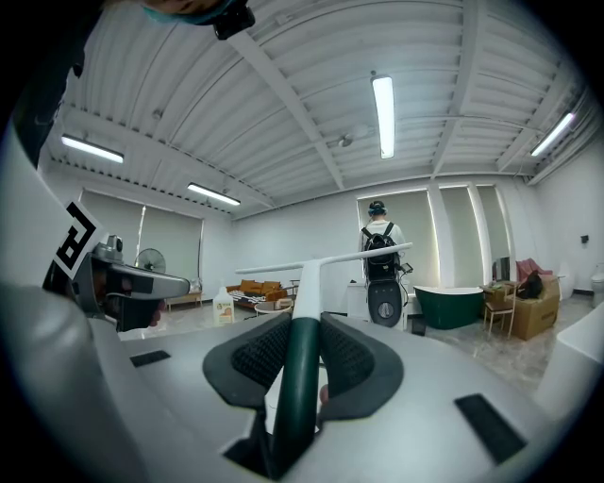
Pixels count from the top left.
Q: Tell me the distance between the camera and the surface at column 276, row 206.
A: 3.76 meters
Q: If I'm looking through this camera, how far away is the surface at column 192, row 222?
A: 3.55 meters
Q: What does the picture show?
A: A fisheye view over a gripper's grey and black parts shows a bright white room with a person standing with their back to the camera, a dark green tub, a cardboard box, a fan and long ceiling lights.
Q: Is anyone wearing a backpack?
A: Yes, the person standing in the room has a black backpack on.
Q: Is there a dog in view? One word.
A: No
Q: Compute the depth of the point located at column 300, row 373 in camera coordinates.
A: 0.07 meters
